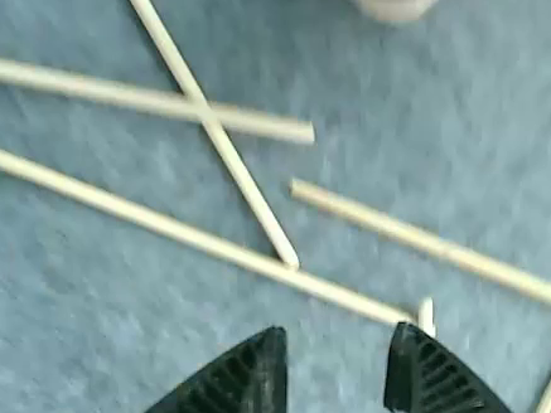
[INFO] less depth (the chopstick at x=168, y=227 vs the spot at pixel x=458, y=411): spot at pixel x=458, y=411
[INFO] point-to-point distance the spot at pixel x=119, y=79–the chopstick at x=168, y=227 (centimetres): 5.6
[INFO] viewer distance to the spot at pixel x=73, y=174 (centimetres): 21.6
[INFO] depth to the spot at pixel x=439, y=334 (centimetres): 23.3
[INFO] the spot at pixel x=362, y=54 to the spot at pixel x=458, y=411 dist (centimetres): 16.1
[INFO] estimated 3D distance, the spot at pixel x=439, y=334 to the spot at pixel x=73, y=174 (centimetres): 15.7
